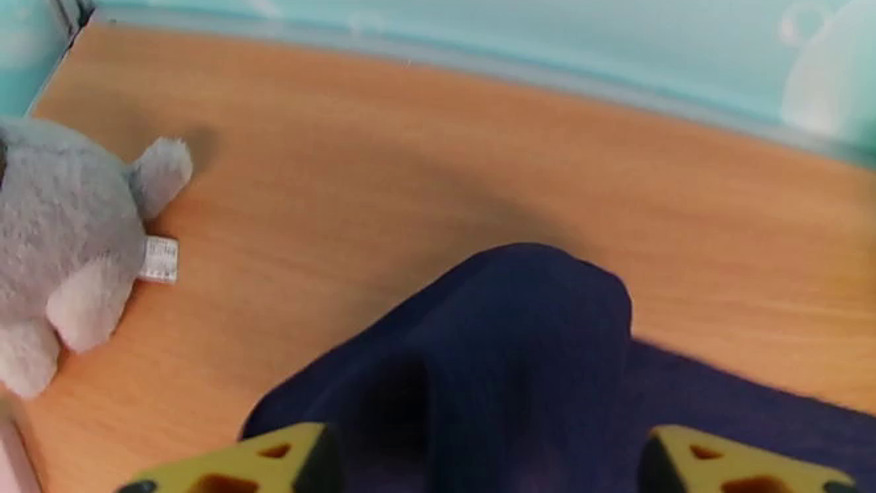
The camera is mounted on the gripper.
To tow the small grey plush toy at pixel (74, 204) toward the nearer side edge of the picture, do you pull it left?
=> yes
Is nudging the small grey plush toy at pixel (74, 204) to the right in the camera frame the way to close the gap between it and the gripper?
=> yes
